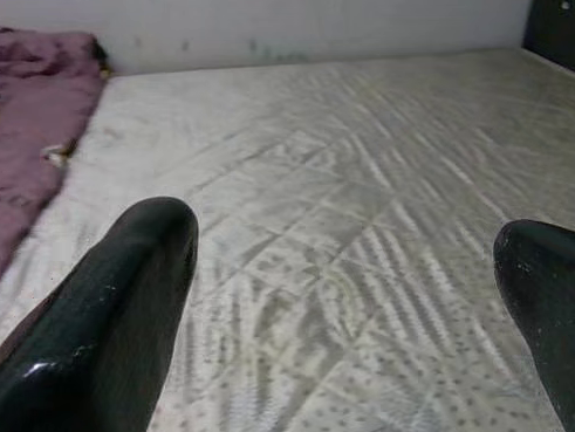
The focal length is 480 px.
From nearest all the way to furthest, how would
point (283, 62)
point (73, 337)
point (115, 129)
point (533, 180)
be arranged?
point (73, 337)
point (533, 180)
point (115, 129)
point (283, 62)

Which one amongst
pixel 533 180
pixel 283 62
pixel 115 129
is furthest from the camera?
pixel 283 62

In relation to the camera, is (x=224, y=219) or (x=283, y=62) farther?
(x=283, y=62)

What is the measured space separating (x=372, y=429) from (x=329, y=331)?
4.86 inches

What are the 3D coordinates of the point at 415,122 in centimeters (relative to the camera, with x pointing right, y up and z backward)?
(27.3, 20.0, -100.1)

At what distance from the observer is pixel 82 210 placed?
0.77 m

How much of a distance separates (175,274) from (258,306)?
0.50m

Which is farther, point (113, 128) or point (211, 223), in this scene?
point (113, 128)

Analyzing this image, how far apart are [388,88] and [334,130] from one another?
0.938 feet

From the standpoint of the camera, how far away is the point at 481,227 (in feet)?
2.28

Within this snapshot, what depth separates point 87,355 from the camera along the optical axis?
6.1 cm

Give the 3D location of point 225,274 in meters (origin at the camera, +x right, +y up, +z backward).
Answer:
(-0.080, -0.077, -0.631)

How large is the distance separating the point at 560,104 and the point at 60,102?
1122 mm

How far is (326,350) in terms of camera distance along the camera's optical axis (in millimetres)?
524

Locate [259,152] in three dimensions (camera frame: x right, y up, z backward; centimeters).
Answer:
(-5.2, 11.8, -90.0)

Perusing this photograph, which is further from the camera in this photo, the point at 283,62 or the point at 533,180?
the point at 283,62

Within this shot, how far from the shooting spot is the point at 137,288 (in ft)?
0.24

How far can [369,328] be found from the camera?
548 millimetres

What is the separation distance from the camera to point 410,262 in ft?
2.09

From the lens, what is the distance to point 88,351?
0.201 feet

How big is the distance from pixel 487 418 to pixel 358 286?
213 millimetres

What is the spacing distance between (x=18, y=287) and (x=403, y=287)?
490 mm

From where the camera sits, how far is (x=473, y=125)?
98.0cm
